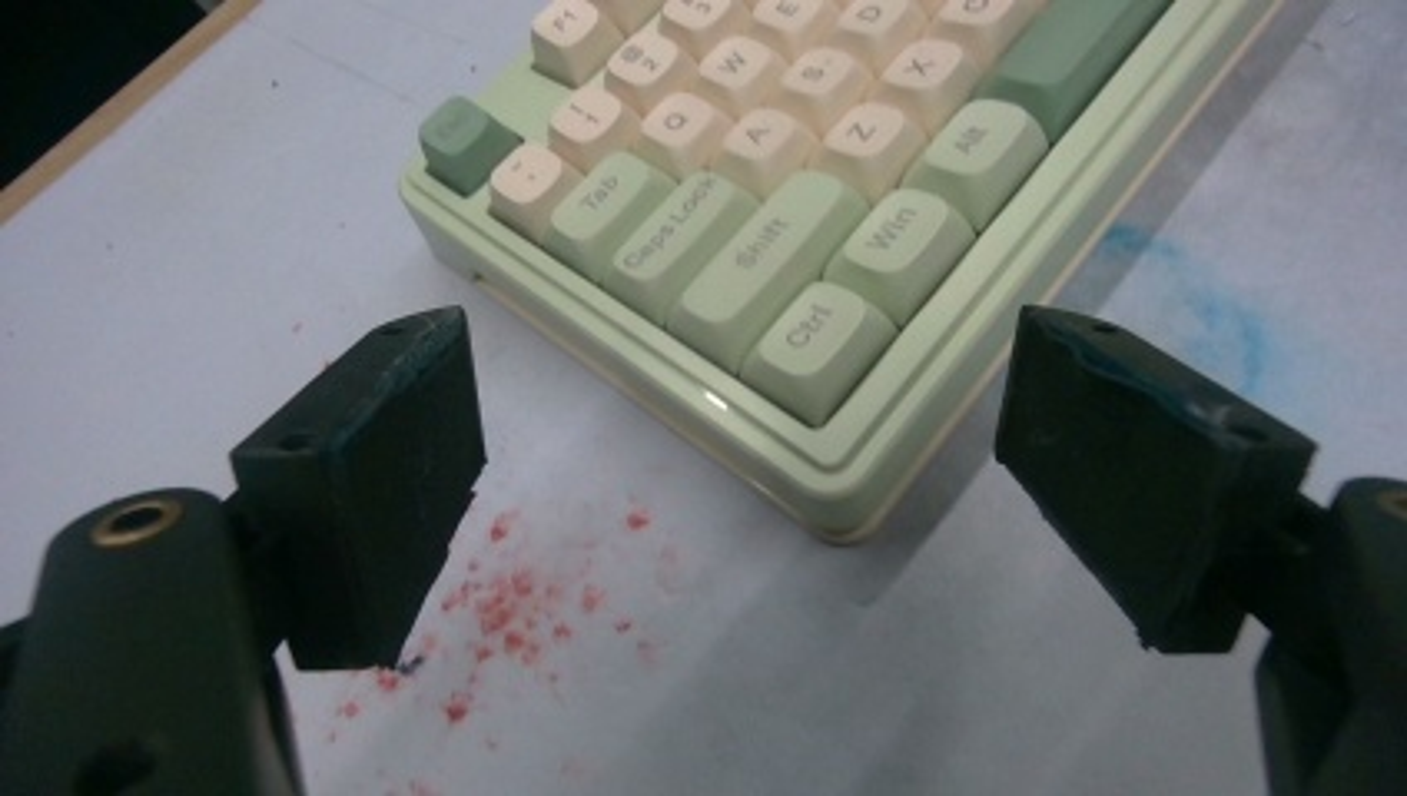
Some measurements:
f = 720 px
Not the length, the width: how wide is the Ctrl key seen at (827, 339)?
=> Probably around 22 millimetres.
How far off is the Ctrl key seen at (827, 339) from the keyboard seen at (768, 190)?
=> It comes to 40 millimetres.
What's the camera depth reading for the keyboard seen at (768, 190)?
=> Around 141 millimetres.
